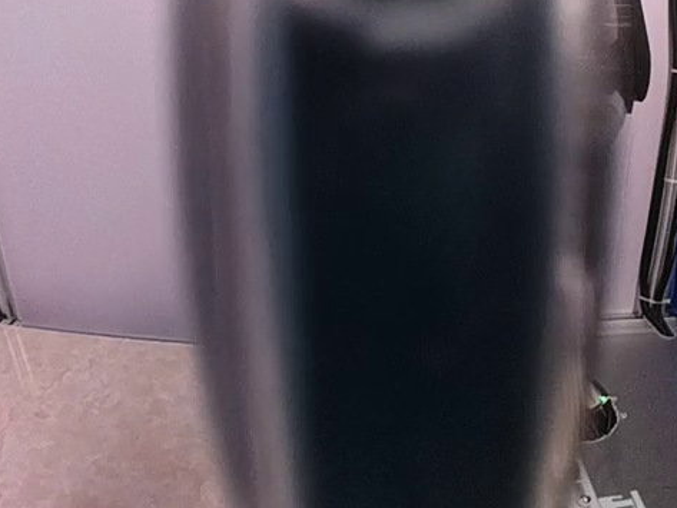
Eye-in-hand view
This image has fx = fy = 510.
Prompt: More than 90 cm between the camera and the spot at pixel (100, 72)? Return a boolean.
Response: False

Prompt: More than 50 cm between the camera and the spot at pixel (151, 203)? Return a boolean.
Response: True

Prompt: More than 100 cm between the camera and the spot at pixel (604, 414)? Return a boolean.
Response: False

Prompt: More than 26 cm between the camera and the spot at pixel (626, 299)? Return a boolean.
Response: True

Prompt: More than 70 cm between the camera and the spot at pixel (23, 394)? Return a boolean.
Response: False

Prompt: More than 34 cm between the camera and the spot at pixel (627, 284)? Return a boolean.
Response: True

